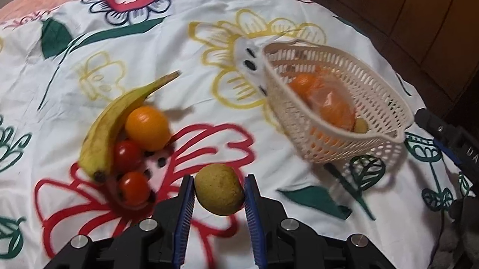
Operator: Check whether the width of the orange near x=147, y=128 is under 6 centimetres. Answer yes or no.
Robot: yes
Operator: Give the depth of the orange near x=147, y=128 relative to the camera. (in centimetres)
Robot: 19.5 centimetres
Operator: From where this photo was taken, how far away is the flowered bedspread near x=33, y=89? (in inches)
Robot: 9.8 inches
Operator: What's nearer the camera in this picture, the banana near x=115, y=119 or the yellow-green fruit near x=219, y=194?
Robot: the yellow-green fruit
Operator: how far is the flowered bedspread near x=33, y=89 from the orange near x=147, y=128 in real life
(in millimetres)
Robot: 217 millimetres
